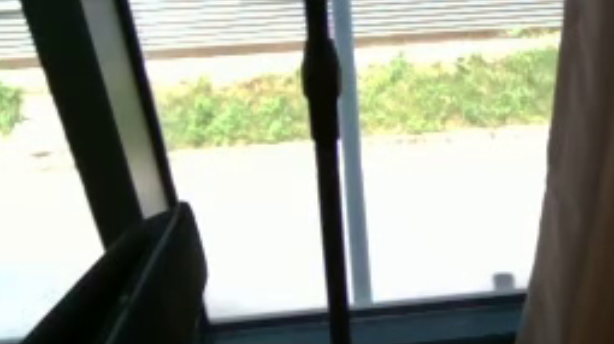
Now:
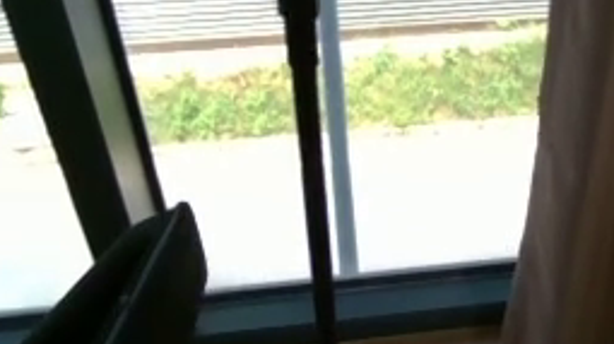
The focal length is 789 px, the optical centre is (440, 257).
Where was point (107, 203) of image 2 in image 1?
[123, 207]
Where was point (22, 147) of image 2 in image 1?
[40, 152]
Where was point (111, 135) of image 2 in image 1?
[128, 141]
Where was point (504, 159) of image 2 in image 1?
[515, 174]
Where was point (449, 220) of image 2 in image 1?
[460, 228]
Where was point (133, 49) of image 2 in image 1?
[150, 55]
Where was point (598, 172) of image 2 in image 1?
[609, 193]
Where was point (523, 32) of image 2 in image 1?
[536, 40]
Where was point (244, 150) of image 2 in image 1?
[258, 157]
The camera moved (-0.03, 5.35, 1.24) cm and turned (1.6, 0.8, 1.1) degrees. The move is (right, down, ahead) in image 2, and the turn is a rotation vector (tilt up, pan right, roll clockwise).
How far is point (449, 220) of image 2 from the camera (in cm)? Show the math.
In image 1: (460, 228)
Lens distortion: small
Without the rotation = (460, 228) rotated by (-1.6, -0.8, -1.1) degrees = (449, 250)
Parallax in y = 250 - 220 = 30 px
Pixels from centre = 250 - 257 = -7 px
Depth = (focal length × move down - pixels from centre × move ahead) / parallax = (789 × 5.35 - (-7) × 1.24) / 30 = (4221.15 - (-8.68)) / 30 = 4229.83 / 30 = 141.0 cm
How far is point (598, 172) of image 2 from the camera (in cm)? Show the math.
In image 1: (609, 193)
Lens distortion: small
Without the rotation = (609, 193) rotated by (-1.6, -0.8, -1.1) degrees = (596, 212)
Parallax in y = 212 - 172 = 40 px
Pixels from centre = 212 - 257 = -45 px
Depth = (focal length × move down - pixels from centre × move ahead) / parallax = (789 × 5.35 - (-45) × 1.24) / 40 = (4221.15 - (-55.8)) / 40 = 4276.95 / 40 = 106.9 cm
